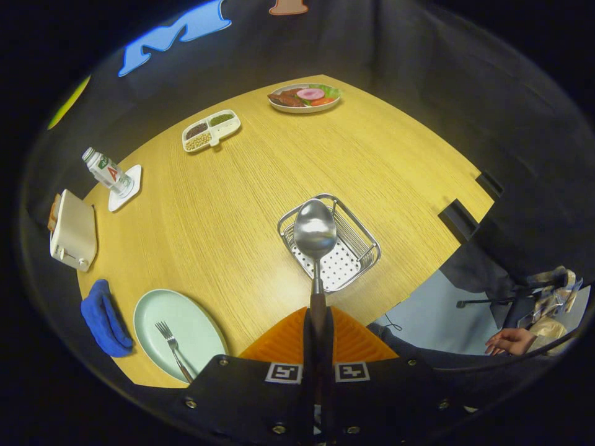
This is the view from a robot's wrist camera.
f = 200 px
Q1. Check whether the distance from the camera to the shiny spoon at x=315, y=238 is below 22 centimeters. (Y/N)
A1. Y

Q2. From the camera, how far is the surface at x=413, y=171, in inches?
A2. 13.7

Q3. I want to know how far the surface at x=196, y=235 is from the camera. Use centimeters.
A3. 31.6

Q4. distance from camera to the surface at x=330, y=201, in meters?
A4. 0.327

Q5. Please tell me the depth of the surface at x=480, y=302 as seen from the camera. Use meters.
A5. 0.808

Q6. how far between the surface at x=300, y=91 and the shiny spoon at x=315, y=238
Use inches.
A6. 22.9

